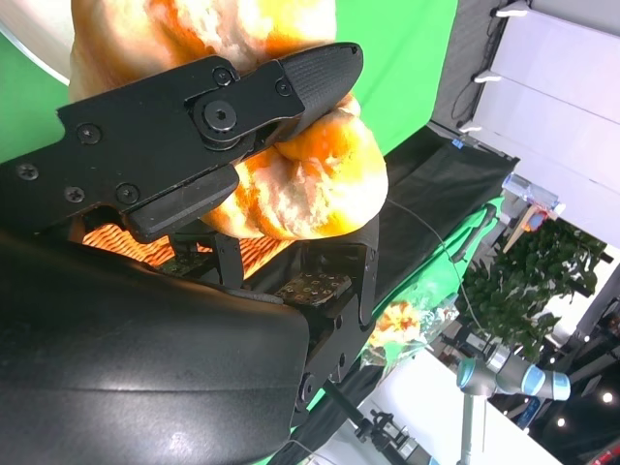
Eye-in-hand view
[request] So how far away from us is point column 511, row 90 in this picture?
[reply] 227.1 cm
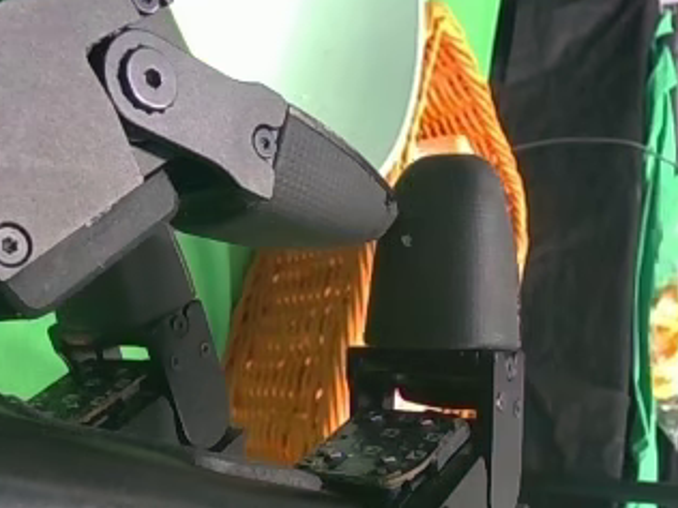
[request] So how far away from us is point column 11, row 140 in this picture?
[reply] 9.9 cm
